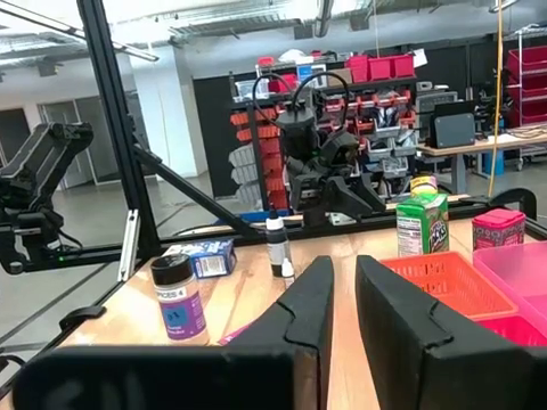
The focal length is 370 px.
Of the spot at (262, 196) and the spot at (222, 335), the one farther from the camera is the spot at (262, 196).
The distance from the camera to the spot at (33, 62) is 5.0 metres.
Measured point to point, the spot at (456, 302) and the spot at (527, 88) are 4.7 metres apart.
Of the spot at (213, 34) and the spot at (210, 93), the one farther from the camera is the spot at (213, 34).
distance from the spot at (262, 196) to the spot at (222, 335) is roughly 2.4 metres
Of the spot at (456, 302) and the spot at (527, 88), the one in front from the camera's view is the spot at (456, 302).
